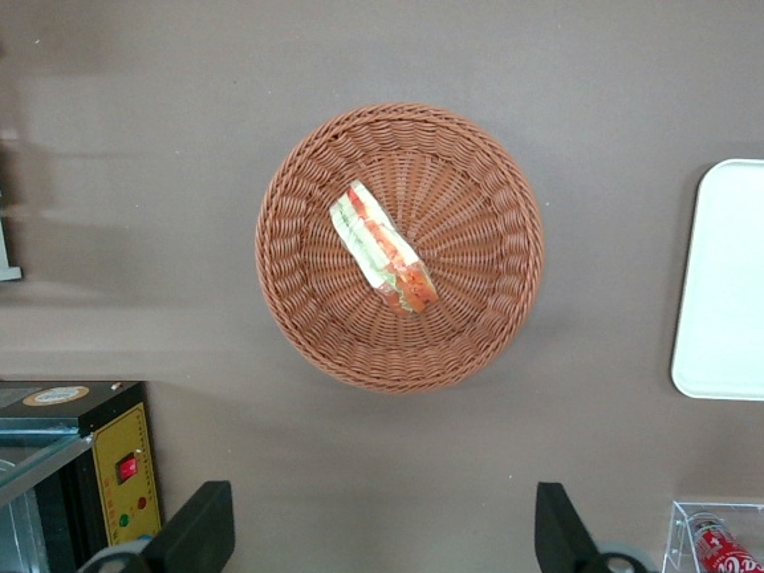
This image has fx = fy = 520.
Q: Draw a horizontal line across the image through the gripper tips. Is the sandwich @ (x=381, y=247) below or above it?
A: above
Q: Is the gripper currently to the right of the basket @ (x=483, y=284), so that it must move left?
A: no
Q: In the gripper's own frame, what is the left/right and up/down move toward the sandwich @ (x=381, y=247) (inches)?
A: left: 1.1 inches, up: 2.8 inches
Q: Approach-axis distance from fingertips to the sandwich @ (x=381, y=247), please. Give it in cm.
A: approx. 32.0 centimeters
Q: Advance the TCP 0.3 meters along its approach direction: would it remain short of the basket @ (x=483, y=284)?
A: yes
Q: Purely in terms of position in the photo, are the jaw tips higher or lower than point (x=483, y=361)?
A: lower
